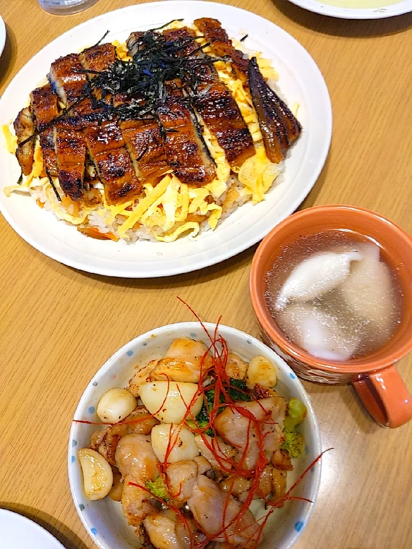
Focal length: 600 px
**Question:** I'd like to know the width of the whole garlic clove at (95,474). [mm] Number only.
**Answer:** 16

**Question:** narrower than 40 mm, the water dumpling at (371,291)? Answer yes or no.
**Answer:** yes

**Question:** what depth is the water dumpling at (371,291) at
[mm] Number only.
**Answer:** 339

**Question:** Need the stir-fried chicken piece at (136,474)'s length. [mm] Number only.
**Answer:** 48

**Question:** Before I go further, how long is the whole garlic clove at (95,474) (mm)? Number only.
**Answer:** 28

